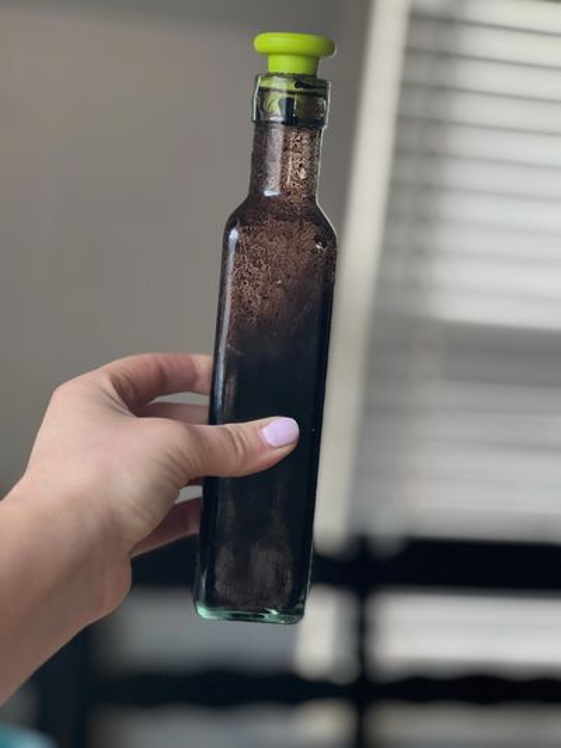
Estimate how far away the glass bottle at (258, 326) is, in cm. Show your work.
Opposite edges: (299, 33), (247, 622)
Real size: about 34.6 cm
Apparent size = sqrt((299 - 247)^2 + (622 - 33)^2) = 591 px
Focal length: about 1270 px
Distance = focal length * real size / apparent size = 1270 * 34.6 / 591 = 74.4 cm
